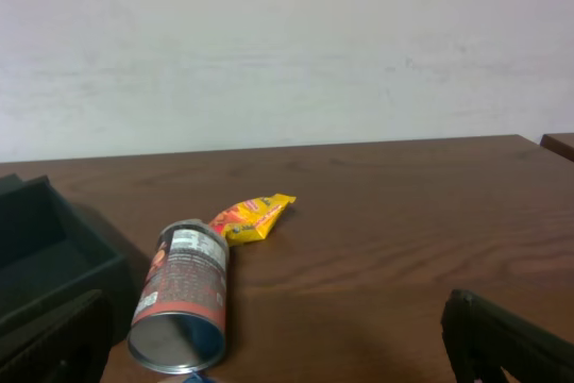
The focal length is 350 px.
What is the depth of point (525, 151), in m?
0.584
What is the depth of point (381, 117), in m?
0.598
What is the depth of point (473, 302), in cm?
8.4
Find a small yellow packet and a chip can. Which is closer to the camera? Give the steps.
Small yellow packet: pixel (245, 222), depth ~ 37.5 cm
Chip can: pixel (175, 338), depth ~ 23.3 cm
Compare the depths: 23.3 < 37.5
Closer: chip can
